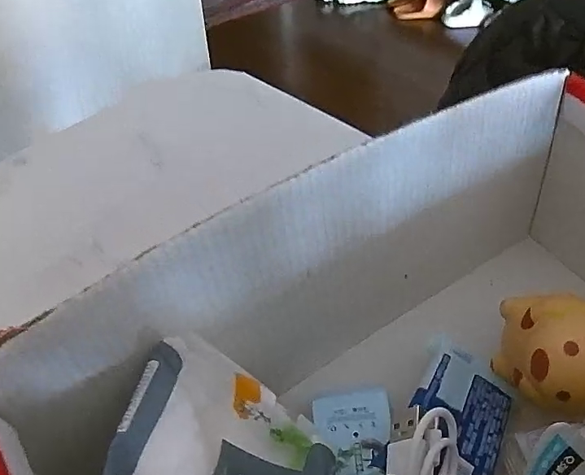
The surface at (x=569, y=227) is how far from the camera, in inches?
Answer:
11.6 inches or so.
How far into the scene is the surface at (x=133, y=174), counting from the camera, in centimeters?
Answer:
Close to 40.6 centimeters.
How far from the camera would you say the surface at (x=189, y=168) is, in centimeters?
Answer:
That's 40.3 centimeters.
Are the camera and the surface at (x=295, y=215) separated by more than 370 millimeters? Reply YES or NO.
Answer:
NO
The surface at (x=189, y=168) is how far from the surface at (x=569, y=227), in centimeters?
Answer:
Just about 24.0 centimeters.
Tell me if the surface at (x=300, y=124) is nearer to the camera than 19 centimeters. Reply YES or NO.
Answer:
NO
